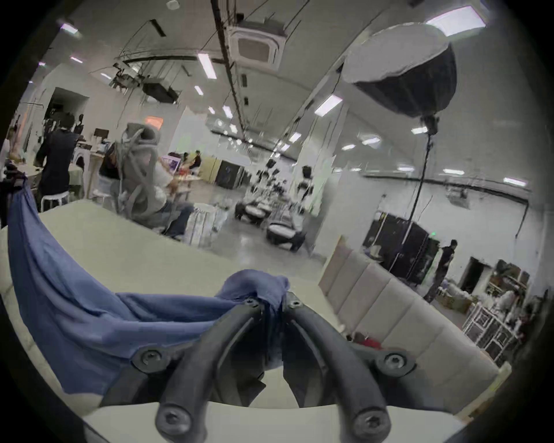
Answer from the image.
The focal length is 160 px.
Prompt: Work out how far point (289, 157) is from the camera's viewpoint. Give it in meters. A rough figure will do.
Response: Around 7.10 m.

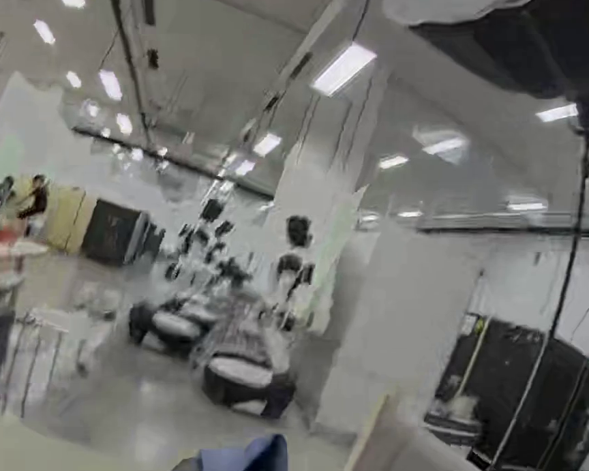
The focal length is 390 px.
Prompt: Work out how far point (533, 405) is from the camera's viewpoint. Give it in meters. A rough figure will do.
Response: Around 3.16 m.

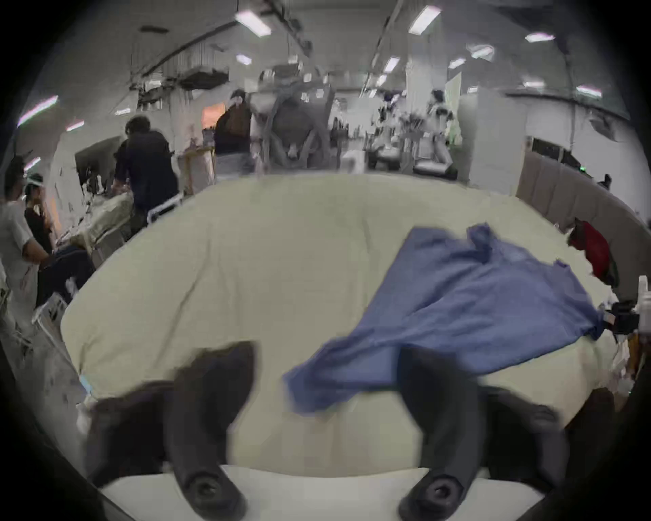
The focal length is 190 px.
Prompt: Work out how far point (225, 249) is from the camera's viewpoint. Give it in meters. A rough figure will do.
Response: Around 0.41 m.

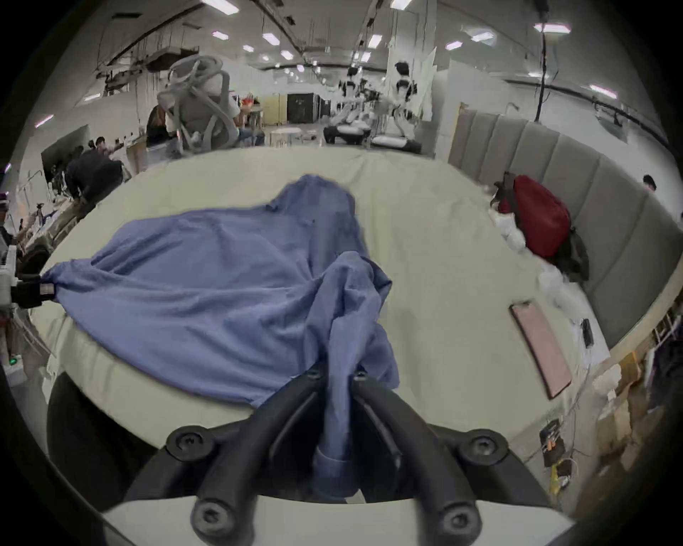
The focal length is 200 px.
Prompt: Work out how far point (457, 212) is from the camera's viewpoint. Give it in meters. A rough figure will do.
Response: Around 0.44 m.

